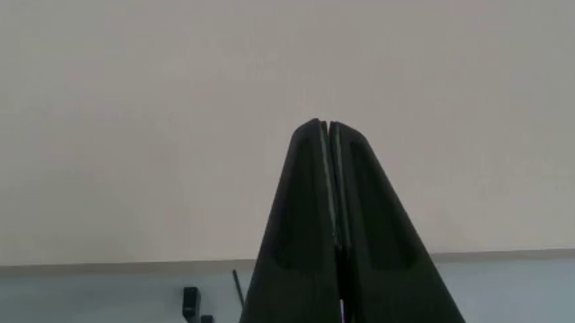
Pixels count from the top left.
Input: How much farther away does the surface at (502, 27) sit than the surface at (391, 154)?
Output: About 70 millimetres.
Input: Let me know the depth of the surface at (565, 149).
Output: 309 millimetres from the camera.
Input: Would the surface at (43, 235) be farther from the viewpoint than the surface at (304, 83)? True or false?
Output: False
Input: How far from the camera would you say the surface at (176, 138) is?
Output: 315 millimetres, roughly.
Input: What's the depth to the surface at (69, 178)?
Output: About 297 millimetres from the camera.
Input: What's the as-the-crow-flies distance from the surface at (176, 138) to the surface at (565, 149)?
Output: roughly 281 millimetres
